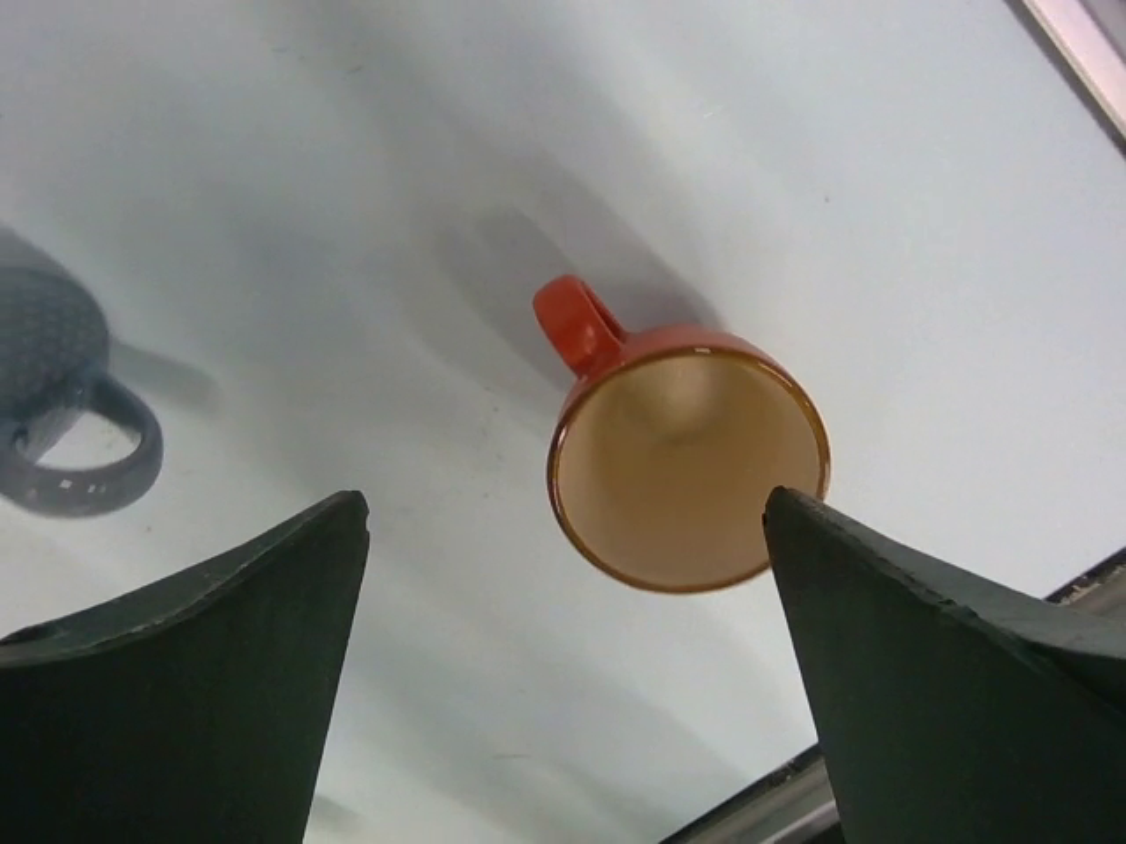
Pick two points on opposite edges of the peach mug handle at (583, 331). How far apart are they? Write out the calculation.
True size ≈ 2.2 cm
Opposite edges: (547, 285), (607, 361)
Size in pixels = √((607 − 547)² + (361 − 285)²) = 97 px
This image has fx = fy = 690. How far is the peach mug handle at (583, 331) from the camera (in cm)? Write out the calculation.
Distance from the camera = focal length × true size / size in pixels = 690 × 2.2 / 97 = 15.6 cm
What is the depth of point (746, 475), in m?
0.186
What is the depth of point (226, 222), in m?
0.192
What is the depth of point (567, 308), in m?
0.153
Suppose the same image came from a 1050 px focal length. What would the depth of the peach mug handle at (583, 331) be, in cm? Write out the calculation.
Distance from the camera = focal length × true size / size in pixels = 1050 × 2.2 / 97 = 23.8 cm
